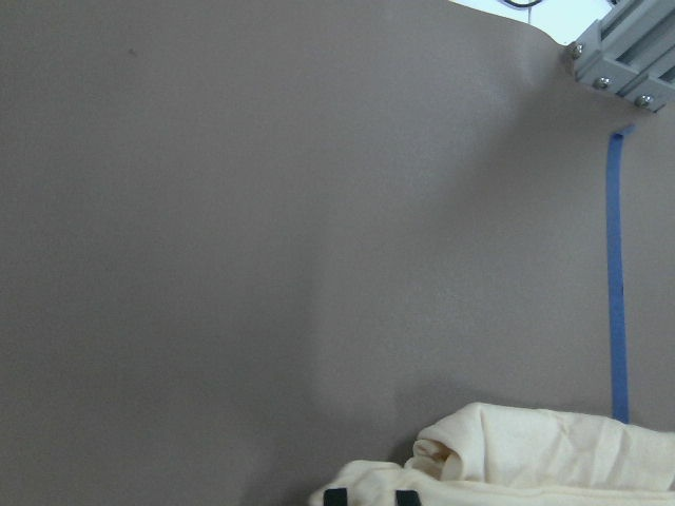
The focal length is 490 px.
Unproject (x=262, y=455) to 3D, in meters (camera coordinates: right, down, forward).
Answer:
(-0.030, 0.079, 0.195)

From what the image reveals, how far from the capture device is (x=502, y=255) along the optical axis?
25.9 cm

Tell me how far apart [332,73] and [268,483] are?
20.5cm

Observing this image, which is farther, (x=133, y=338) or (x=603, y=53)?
(x=603, y=53)

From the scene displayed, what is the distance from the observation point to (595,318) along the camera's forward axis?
0.262m

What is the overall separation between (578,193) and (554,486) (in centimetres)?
16.4

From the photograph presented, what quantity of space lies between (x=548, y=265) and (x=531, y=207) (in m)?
0.034

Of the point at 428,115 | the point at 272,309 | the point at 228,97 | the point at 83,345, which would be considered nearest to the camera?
the point at 83,345

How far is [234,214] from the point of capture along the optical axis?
225mm

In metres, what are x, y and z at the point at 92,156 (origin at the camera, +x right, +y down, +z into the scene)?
(-0.108, -0.044, 0.216)

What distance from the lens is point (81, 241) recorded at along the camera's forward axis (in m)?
0.203

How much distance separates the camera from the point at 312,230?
23.4cm

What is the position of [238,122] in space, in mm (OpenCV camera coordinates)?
(-49, -66, 242)

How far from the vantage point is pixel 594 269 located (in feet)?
0.894

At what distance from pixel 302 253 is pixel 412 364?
0.072 m

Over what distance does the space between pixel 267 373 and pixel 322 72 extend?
162mm

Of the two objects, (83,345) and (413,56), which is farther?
(413,56)

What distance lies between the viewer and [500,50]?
12.19 inches

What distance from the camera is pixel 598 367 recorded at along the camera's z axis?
0.252 meters

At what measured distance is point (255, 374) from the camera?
0.671 ft

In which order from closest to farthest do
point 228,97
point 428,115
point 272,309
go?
point 272,309 → point 228,97 → point 428,115

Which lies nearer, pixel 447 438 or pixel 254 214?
pixel 447 438

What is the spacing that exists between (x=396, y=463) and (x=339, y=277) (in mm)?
84
